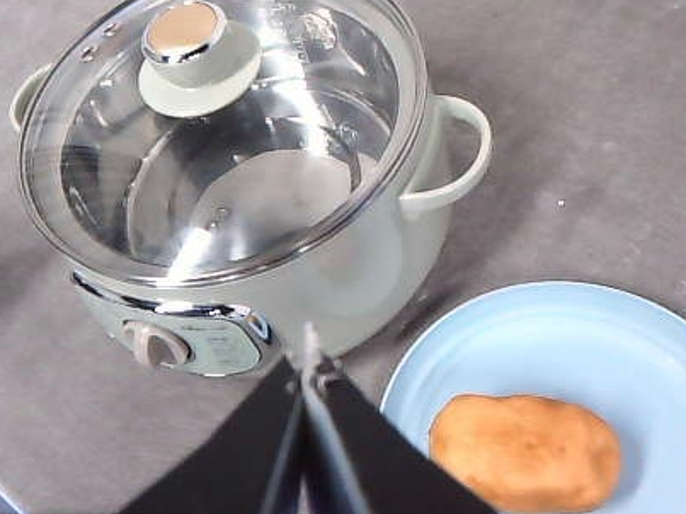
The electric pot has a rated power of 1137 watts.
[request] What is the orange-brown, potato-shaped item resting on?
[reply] A light blue plate
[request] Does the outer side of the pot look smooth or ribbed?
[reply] Smooth
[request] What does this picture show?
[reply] A pale green electric pot with a glass lid stands on a grey surface near a light blue plate holding an orange-brown potato, with dark gripper jaws in the foreground.
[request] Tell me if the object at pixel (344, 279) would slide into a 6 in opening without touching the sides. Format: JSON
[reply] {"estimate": false}
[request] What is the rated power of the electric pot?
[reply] The electric pot is rated at 1137 watts.
